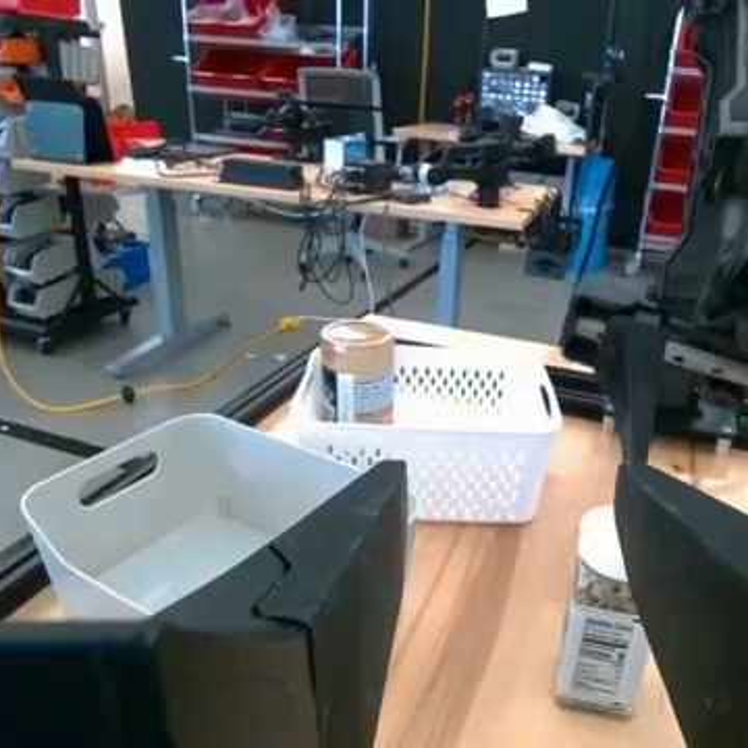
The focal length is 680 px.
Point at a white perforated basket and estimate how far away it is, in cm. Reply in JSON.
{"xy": [474, 429], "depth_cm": 46.5}
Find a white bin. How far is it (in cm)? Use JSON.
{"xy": [142, 547], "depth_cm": 44.6}
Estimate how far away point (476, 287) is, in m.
3.73
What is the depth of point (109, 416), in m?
2.34
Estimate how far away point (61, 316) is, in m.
2.80
